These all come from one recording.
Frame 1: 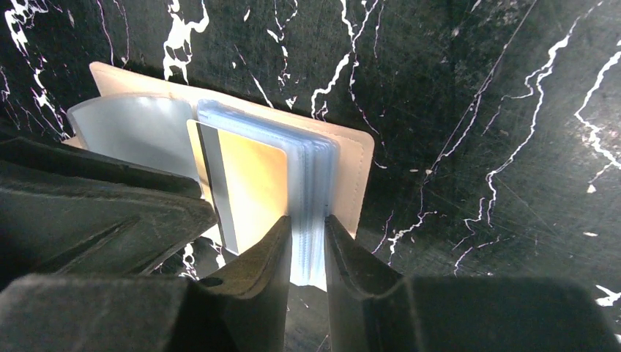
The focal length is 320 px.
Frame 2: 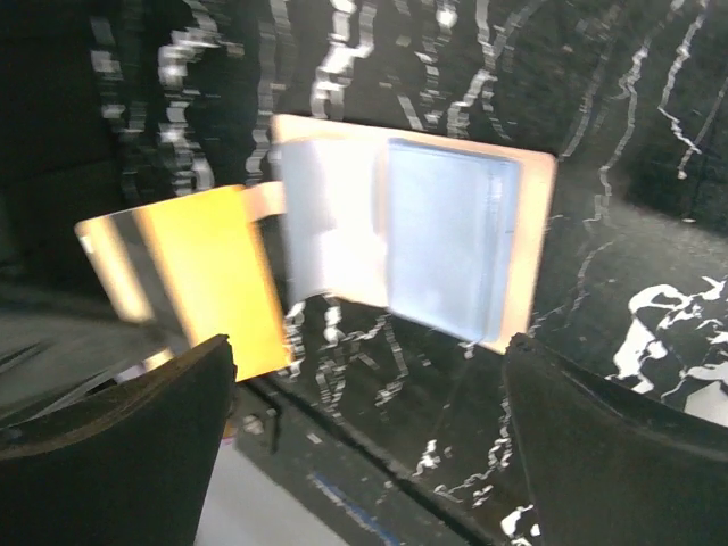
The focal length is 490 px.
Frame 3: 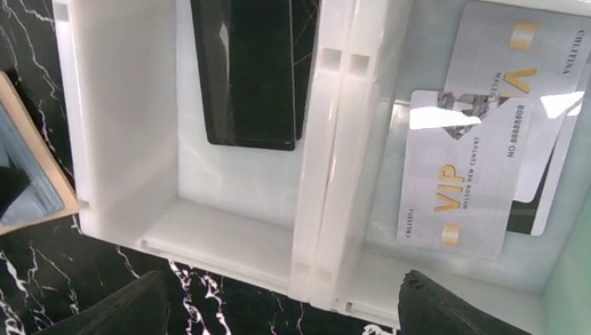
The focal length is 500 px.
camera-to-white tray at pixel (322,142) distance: 18.4 centimetres
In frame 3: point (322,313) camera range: 31.6 centimetres
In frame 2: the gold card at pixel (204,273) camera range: 18.7 centimetres
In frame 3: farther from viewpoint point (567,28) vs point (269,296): point (269,296)
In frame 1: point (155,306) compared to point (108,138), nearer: point (155,306)
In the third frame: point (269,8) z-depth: 25.1 centimetres
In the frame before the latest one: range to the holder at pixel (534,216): 21.5 centimetres
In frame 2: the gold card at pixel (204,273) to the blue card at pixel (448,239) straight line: 11.3 centimetres
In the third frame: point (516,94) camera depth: 22.6 centimetres
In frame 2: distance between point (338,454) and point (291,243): 21.9 centimetres
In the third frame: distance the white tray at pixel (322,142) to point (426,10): 8.9 centimetres
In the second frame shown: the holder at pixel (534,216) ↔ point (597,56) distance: 6.7 centimetres
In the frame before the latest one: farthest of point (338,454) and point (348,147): point (338,454)
